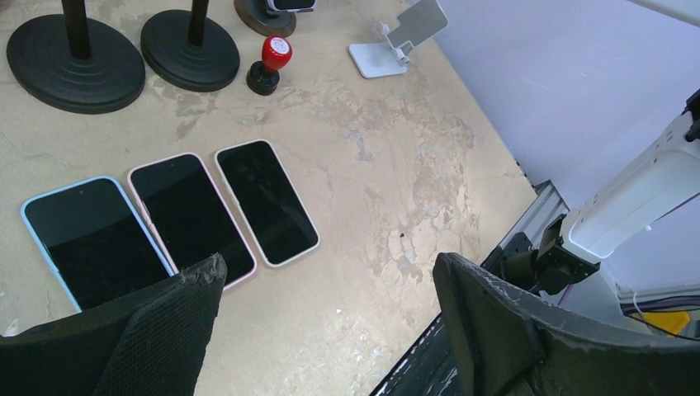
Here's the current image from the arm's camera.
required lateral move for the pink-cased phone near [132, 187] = left
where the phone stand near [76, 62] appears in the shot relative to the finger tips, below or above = above
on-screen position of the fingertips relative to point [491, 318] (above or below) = above
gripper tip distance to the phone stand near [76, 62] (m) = 0.373
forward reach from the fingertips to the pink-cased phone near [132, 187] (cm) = 15.9
